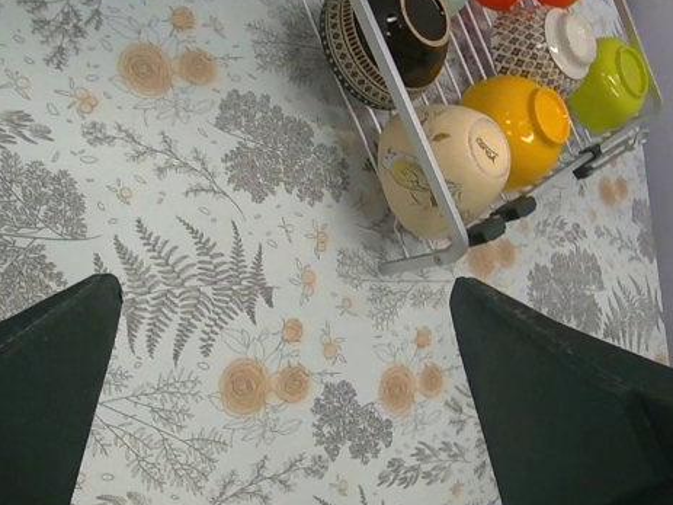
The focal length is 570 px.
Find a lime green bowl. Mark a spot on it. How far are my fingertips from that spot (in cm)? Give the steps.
Where the fingertips would meet: pixel (284, 289), depth ≈ 14.9 cm
Lime green bowl: pixel (609, 98), depth ≈ 60.4 cm
Forward = object depth − fingertip depth = 60.4 − 14.9 = 45.5 cm
Right of the fingertips ≈ 34.4 cm
Down from the fingertips ≈ -14.9 cm
Total distance = √(forward² + right² + down²) = √(45.5² + 34.4² + (-14.9)²) = 59.0 cm
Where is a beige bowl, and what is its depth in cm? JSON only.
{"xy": [467, 141], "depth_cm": 41.9}
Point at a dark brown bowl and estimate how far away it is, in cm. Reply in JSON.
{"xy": [412, 18], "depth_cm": 41.5}
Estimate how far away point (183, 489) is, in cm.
36.9
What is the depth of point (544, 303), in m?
0.615
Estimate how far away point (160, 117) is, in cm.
40.7
